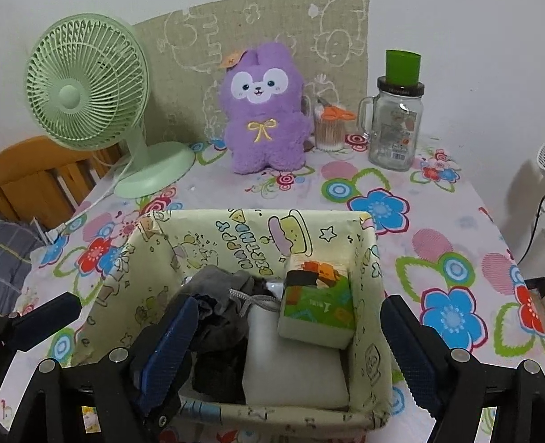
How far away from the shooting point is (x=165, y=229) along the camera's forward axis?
23.9 cm

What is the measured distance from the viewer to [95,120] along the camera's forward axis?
0.302 m

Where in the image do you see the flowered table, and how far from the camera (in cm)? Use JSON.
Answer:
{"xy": [447, 232], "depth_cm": 29.7}

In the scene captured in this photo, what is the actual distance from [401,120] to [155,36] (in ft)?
1.529

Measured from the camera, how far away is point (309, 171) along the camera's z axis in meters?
0.425

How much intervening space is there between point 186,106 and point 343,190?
361 mm

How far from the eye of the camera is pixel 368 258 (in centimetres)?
17.3

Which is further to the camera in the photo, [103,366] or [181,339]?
[181,339]

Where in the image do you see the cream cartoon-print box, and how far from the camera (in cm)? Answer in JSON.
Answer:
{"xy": [148, 277], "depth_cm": 22.3}

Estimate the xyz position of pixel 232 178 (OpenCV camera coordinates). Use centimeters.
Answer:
(-6.4, -7.0, 43.8)

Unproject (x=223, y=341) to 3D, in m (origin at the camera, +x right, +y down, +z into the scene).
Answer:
(-0.038, 0.089, 0.190)

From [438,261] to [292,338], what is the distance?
199 mm

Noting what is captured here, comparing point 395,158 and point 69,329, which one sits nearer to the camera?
point 69,329

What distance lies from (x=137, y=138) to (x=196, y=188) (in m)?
0.151

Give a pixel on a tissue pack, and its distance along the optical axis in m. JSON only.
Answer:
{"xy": [318, 304], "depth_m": 0.184}

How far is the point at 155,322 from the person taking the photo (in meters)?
0.222

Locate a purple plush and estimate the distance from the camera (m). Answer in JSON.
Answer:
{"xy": [264, 116], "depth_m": 0.390}

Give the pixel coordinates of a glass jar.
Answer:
(398, 129)

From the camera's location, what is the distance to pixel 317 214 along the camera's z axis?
20.7 cm

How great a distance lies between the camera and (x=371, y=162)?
0.423 meters

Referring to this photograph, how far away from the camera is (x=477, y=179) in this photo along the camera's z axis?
1.753ft

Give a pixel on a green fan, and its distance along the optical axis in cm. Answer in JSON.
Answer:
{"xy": [88, 87], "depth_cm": 26.4}

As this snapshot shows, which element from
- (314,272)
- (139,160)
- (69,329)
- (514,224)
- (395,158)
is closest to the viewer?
(314,272)
